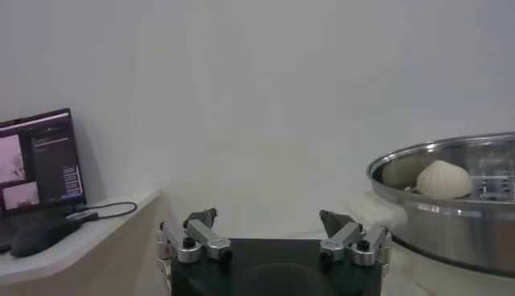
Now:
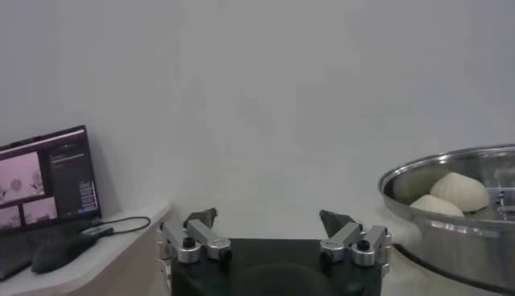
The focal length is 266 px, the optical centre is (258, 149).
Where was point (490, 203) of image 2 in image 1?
[474, 190]
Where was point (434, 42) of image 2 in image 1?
[425, 32]
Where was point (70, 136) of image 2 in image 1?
[53, 119]
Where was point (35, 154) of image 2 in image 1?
[15, 137]
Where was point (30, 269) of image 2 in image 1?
[9, 253]
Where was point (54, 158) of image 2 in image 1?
[37, 142]
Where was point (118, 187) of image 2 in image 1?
[104, 172]
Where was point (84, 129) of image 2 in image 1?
[68, 113]
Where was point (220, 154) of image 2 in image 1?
[210, 140]
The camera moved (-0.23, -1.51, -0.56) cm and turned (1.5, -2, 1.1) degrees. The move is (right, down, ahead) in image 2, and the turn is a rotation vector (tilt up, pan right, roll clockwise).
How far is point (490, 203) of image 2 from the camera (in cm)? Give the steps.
Same point in image 1: (474, 190)
Lens distortion: small
Without the rotation = (474, 190) rotated by (-1.5, 2, -1.1) degrees = (492, 194)
Parallax in y = 194 - 203 = -9 px, too small to triangulate
Estimated depth ≈ 42.6 cm
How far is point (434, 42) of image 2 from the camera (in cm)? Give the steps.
Same point in image 1: (425, 32)
Lens distortion: small
Without the rotation = (425, 32) rotated by (-1.5, 2, -1.1) degrees = (434, 34)
Parallax in y = 34 - 42 = -8 px, too small to triangulate
Estimated depth ≈ 61.3 cm
